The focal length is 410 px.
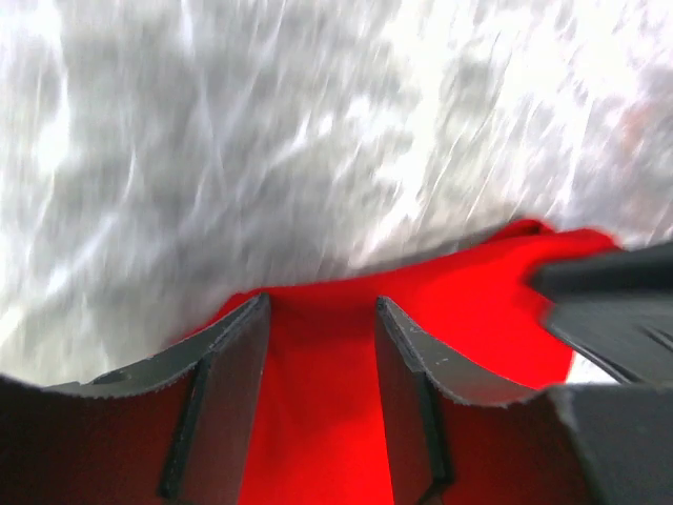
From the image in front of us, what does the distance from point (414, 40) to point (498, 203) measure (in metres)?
0.091

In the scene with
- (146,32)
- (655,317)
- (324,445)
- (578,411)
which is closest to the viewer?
(578,411)

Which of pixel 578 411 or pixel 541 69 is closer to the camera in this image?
pixel 578 411

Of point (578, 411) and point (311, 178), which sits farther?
point (311, 178)

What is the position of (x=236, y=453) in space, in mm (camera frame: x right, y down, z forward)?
(-27, 54, 111)

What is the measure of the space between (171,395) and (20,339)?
0.267 feet

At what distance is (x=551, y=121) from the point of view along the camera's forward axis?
200mm

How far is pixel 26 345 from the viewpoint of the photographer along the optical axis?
0.119 metres

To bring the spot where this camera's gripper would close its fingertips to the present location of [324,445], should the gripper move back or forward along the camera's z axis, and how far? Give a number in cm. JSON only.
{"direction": "forward", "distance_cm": 3.0}

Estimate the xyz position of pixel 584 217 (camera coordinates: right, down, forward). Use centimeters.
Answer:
(14.9, -2.3, 24.5)

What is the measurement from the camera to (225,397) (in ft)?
0.327

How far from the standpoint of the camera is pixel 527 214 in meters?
0.216

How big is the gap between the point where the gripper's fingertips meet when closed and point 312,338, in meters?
0.022

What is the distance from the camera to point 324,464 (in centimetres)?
18.0

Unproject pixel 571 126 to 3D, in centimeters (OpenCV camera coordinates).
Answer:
(12.1, -6.6, 20.8)

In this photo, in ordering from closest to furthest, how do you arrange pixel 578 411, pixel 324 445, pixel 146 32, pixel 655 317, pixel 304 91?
pixel 578 411, pixel 146 32, pixel 304 91, pixel 655 317, pixel 324 445

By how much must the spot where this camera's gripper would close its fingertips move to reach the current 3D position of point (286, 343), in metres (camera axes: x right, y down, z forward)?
(-0.013, 0.017, 0.012)

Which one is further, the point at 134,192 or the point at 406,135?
the point at 406,135

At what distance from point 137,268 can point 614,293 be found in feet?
0.574

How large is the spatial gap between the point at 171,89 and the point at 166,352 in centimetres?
7.3

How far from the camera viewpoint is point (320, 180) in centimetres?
14.8

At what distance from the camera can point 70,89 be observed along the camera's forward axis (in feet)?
0.340

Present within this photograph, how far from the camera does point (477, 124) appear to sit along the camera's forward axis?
176 mm

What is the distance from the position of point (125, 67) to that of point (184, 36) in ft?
0.059

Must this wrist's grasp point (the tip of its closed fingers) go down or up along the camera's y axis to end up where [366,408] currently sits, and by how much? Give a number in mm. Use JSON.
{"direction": "down", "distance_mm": 51}

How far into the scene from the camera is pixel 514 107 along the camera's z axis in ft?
0.603

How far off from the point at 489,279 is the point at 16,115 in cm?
18.9
